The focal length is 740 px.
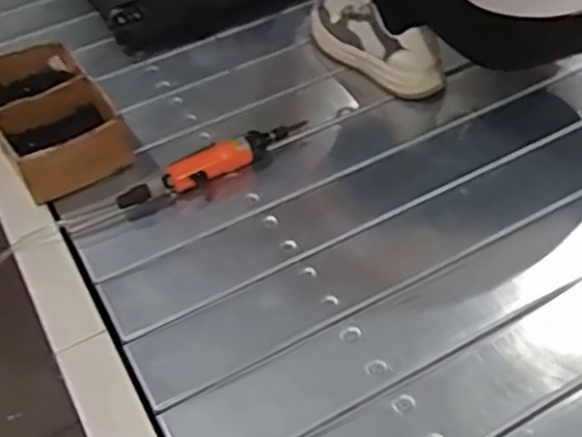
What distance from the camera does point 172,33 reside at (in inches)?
49.76

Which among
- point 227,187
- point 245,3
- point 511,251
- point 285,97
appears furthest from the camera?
point 245,3

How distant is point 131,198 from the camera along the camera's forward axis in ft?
3.217

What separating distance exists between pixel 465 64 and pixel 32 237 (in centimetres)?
73.1

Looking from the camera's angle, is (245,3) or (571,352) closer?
(571,352)

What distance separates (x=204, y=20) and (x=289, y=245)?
0.534 meters

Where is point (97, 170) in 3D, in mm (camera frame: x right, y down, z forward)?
(-272, -67, 1027)

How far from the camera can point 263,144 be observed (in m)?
1.044

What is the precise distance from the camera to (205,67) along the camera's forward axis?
1.225 metres

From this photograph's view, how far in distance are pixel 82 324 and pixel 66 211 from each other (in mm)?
194

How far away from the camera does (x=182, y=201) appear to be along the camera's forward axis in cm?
99.5

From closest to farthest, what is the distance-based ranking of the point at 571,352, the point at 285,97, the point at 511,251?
the point at 571,352 < the point at 511,251 < the point at 285,97

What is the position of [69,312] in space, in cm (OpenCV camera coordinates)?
(-27.3, 11.6, 90.1)

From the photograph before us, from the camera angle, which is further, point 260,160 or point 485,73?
point 485,73

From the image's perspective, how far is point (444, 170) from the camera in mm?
1009

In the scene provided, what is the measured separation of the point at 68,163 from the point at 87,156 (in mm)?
30

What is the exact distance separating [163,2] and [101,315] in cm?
59.3

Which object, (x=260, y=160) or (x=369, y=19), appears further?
(x=369, y=19)

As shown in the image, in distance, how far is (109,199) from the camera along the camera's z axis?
3.249 ft

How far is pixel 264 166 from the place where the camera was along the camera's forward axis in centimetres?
102.6

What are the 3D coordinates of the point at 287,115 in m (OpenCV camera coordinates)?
(-0.006, -0.151, 1.085)

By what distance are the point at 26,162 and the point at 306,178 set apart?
1.220 ft

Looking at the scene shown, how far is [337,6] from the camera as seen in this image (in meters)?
1.209
